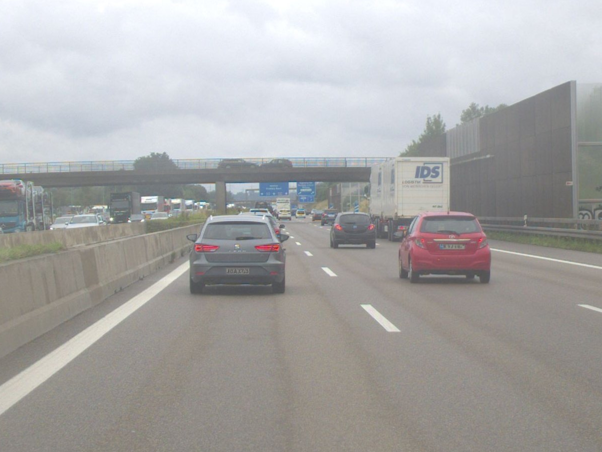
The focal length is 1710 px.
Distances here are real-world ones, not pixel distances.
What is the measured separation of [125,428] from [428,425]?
7.00ft

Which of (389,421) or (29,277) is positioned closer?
(389,421)

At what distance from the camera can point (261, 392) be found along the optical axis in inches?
563

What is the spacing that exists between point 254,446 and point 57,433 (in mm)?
1441

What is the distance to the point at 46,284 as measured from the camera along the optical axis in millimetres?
20666

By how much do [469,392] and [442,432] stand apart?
8.19 ft

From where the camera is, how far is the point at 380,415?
12685 mm

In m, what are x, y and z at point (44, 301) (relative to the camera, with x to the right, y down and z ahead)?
(-3.03, 0.88, 20.17)

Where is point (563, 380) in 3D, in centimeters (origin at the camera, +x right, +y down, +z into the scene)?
(237, 138, 1547)

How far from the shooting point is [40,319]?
766 inches

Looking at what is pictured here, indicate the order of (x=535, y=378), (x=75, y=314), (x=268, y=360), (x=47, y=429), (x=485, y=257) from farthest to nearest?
(x=485, y=257)
(x=75, y=314)
(x=268, y=360)
(x=535, y=378)
(x=47, y=429)

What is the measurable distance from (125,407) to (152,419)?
0.59 meters

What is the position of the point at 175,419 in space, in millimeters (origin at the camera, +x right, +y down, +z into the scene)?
(-897, 1375, 12222)

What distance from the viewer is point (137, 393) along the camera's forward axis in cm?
1411

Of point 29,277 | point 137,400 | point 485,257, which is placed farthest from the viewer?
point 485,257

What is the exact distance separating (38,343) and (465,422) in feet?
25.8

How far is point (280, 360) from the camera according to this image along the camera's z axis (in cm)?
1723

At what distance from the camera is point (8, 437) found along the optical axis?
1133 cm

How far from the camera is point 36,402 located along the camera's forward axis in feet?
44.2

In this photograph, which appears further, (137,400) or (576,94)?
(576,94)

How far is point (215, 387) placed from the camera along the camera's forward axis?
1435 cm

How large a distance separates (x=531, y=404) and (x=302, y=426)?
7.57 ft

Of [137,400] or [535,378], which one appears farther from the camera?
[535,378]
